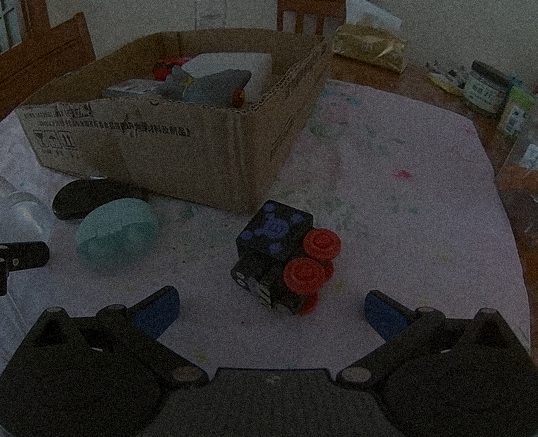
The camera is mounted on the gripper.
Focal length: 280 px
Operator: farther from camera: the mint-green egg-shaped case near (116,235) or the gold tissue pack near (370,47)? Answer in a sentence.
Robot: Of the mint-green egg-shaped case near (116,235) and the gold tissue pack near (370,47), the camera is farther from the gold tissue pack.
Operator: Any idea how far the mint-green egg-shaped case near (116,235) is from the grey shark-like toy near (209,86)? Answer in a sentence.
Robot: The segment joining the mint-green egg-shaped case near (116,235) and the grey shark-like toy near (209,86) has a length of 13 centimeters.
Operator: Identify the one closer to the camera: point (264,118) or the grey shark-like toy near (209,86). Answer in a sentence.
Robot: Looking at point (264,118) and the grey shark-like toy near (209,86), what sits nearer the lens is point (264,118).
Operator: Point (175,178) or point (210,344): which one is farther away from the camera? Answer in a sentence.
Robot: As for point (175,178) and point (210,344), the farther away is point (175,178).
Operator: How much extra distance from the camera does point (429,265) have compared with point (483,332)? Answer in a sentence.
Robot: The camera's distance to point (429,265) is greater than its distance to point (483,332) by 10 centimeters.
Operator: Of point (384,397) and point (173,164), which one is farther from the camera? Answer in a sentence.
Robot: In terms of distance to the camera, between point (173,164) and point (384,397) the larger belongs to point (173,164).
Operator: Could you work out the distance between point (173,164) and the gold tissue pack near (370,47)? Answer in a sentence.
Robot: As the crow flies, point (173,164) to the gold tissue pack near (370,47) is 43 centimeters.
